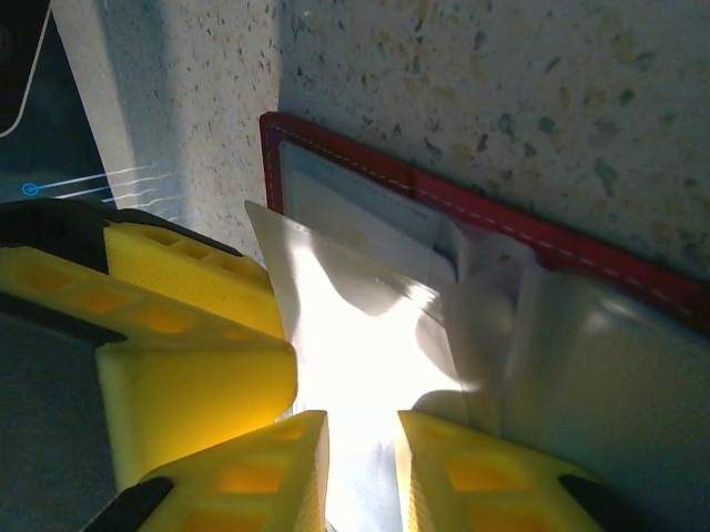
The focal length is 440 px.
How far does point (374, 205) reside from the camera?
86 mm

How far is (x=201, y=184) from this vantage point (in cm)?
19.7

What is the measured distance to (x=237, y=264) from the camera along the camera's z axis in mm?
129

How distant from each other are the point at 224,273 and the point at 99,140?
1.585 feet

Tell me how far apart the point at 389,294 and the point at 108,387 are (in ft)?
0.170

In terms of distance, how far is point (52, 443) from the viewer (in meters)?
0.072

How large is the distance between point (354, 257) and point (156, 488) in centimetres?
5.5

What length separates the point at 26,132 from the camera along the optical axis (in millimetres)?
542

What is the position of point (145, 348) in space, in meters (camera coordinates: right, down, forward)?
(-0.035, 0.013, 0.072)

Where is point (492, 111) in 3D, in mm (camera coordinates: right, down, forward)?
(19, -22, 61)

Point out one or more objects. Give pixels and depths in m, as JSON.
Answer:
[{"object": "glaring pale sheet", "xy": [334, 300], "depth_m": 0.106}]

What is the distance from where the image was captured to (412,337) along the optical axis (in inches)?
3.37

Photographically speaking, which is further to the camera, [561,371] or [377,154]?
[377,154]

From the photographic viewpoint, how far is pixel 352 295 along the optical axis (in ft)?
0.325

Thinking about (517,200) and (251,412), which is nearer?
(517,200)

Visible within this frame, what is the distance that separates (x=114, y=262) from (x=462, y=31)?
0.343 feet

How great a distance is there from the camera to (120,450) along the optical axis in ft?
0.237
